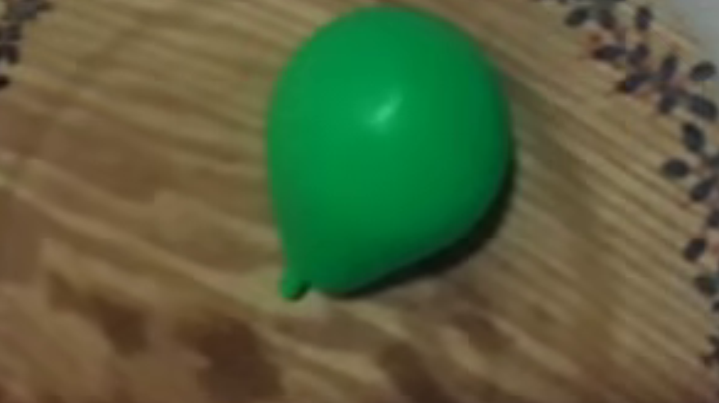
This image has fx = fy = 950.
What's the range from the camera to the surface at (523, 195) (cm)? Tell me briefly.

The surface at (523, 195) has a depth from the camera of 28.5 centimeters.

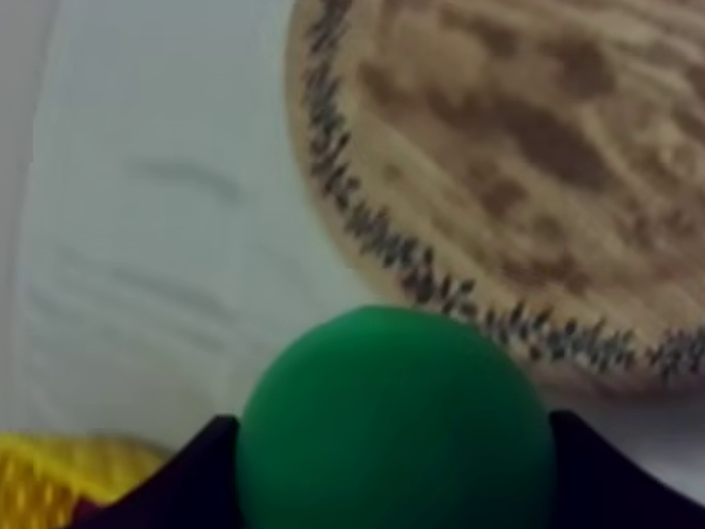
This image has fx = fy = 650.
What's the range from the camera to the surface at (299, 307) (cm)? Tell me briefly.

The surface at (299, 307) has a depth from the camera of 37.0 centimeters.

